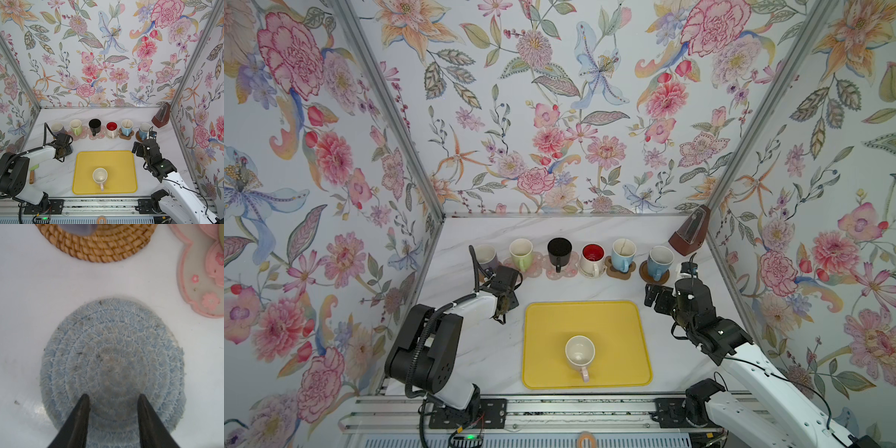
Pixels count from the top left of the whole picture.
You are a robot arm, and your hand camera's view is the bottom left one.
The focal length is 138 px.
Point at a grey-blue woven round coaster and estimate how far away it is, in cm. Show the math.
Pixel: (113, 343)
Edges: (39, 374), (184, 374)
Span in pixels = 184 - 39 = 145 px
Actual span ~ 10.8 cm
Depth = focal length * actual span / span in pixels = 138 * 10.8 / 145 = 10.3 cm
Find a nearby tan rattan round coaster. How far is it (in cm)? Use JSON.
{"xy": [106, 245], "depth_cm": 10.6}
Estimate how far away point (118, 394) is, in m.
0.101
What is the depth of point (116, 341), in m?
0.102
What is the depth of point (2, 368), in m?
0.100
